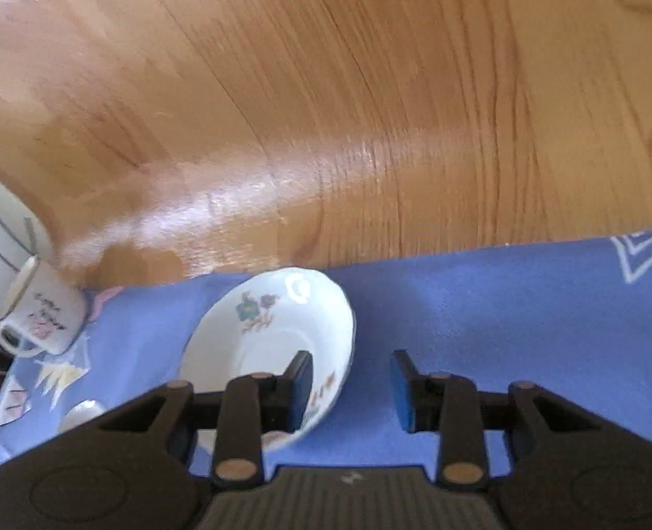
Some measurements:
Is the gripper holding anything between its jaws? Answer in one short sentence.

No, there is nothing held between the gripper's jaws.

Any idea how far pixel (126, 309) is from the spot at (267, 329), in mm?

It comes to 185 mm.

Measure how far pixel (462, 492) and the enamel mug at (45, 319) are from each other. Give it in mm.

Straight line: 431 mm.

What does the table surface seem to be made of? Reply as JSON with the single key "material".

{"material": "wood"}

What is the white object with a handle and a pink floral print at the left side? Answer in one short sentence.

It is a mug.

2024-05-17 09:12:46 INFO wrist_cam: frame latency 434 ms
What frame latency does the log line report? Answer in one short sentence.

The reported frame latency is 434 ms.

